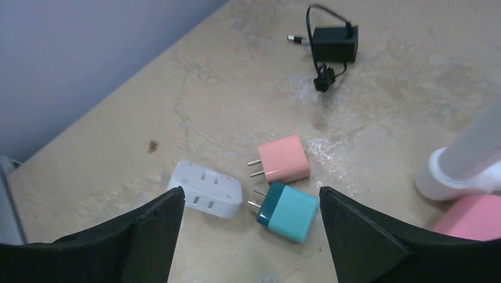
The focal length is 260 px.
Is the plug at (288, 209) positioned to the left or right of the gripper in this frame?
For the plug at (288, 209), it's right.
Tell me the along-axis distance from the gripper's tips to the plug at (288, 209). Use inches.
1.1in or so.
